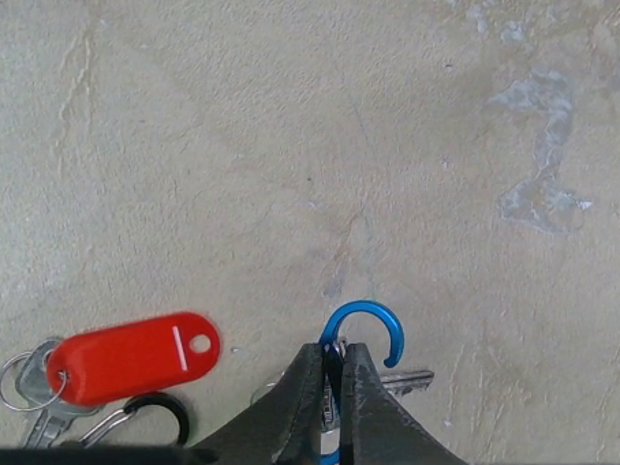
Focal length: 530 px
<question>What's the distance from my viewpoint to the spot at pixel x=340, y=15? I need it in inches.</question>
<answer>6.7in</answer>
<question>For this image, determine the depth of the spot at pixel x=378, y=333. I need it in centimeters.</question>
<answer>17.7cm</answer>
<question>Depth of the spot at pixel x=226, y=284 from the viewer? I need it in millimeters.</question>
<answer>169mm</answer>
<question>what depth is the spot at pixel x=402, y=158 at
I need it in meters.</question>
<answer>0.176m</answer>
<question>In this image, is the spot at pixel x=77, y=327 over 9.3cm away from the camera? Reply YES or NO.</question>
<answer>YES</answer>
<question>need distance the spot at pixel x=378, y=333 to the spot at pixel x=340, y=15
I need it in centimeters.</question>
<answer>10.4cm</answer>
